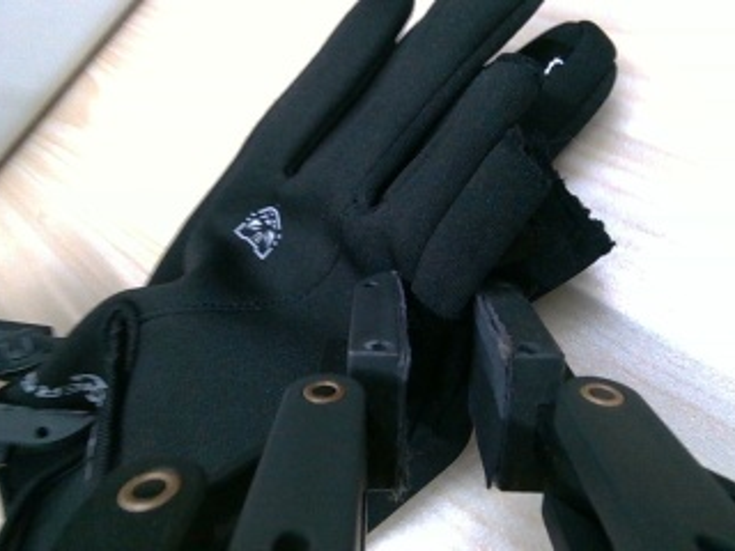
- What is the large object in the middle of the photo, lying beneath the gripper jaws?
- A black glove
- Camera-to-spot at pixel [545, 354] range? Answer in mm.
- About 68 mm.
- What is the distance between the camera and the spot at pixel [612, 76]? Answer in mm.
- About 106 mm.
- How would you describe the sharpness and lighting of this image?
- Slightly soft, with a brightly lit background
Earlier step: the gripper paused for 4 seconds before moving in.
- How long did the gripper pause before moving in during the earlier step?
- 4 seconds
- What is the true 3D distance from the glove at [334, 196] to the spot at pixel [687, 441]? Answer in mm.
- About 95 mm.
- the glove at [334, 196] or the spot at pixel [86, 269] nearer to camera
- The glove at [334, 196].
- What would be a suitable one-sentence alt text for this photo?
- A robot gripper's dark jaws are positioned over a black glove on a pale wood-grain surface.
